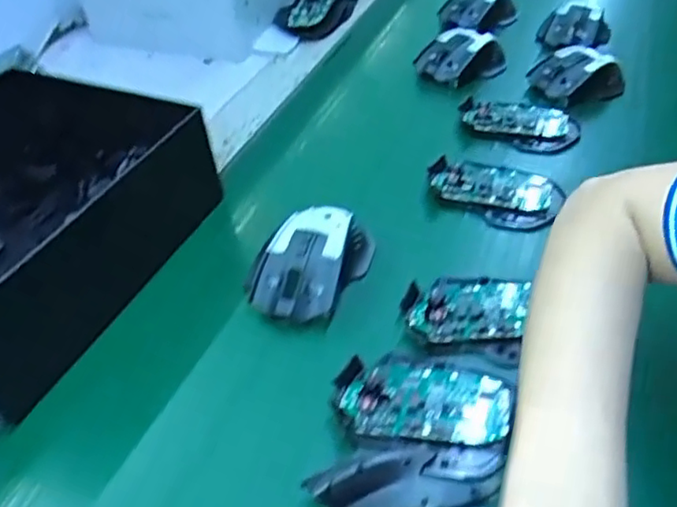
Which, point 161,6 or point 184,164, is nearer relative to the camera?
point 184,164

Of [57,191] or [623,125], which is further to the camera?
[623,125]

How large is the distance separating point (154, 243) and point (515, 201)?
29.2cm

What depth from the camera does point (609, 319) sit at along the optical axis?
0.895 ft

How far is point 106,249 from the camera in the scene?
1.612 ft

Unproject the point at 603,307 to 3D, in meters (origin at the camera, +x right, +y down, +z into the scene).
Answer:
(0.125, 0.026, 0.277)

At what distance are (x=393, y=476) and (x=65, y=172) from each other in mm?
372

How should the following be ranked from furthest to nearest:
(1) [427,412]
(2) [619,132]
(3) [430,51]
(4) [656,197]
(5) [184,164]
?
1. (3) [430,51]
2. (2) [619,132]
3. (5) [184,164]
4. (1) [427,412]
5. (4) [656,197]

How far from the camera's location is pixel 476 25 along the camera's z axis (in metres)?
0.703

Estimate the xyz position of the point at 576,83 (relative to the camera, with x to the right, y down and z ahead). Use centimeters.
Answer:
(23.9, -17.0, 58.6)

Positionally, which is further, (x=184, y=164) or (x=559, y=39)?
(x=559, y=39)

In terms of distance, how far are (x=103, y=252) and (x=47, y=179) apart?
100 mm

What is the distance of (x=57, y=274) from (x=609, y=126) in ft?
1.654

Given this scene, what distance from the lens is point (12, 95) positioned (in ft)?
1.718

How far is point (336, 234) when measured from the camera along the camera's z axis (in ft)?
1.443

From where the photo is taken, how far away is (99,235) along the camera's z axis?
486 mm

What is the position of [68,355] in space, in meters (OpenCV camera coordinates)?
(-0.192, 0.074, 0.481)

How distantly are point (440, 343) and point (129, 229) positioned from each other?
0.256 m

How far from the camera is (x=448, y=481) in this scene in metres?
0.340

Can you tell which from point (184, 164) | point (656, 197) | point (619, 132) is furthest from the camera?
point (619, 132)

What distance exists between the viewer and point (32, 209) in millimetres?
532

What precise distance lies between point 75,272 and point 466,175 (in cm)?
31.3

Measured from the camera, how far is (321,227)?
0.453 m
